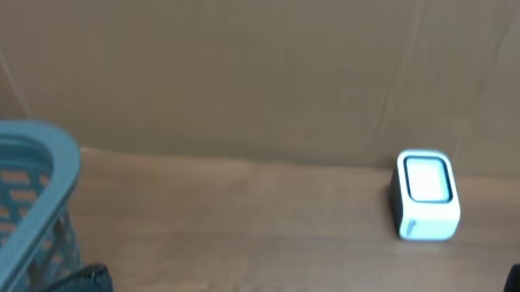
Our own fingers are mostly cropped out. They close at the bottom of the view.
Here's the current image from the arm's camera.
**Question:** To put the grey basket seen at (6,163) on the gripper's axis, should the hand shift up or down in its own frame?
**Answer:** It's down.

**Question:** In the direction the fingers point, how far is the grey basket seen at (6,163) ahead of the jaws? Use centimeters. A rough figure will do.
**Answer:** Around 21 cm forward.

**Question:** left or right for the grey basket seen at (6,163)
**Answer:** Left for the grey basket seen at (6,163).

